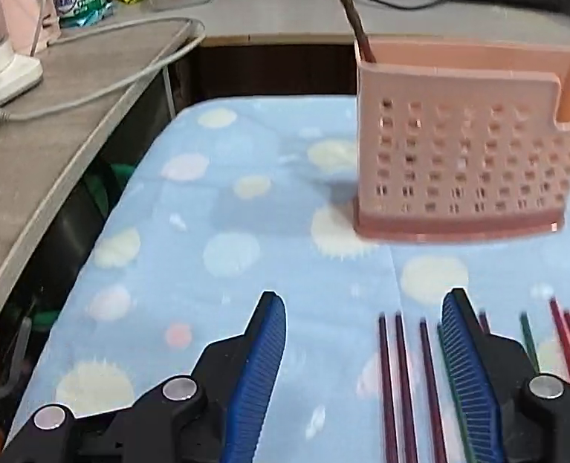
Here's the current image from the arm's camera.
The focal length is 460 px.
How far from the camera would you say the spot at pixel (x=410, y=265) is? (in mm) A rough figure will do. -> Approximately 340 mm
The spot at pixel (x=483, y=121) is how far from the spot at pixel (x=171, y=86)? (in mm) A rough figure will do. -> Approximately 594 mm
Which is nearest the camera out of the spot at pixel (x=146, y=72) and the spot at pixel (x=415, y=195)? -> The spot at pixel (x=415, y=195)
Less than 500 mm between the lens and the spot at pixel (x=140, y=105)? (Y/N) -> N
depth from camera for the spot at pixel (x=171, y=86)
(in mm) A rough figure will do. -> Approximately 741 mm
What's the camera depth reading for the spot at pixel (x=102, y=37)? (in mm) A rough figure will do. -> Approximately 612 mm
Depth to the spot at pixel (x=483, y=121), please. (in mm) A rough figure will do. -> Approximately 279 mm
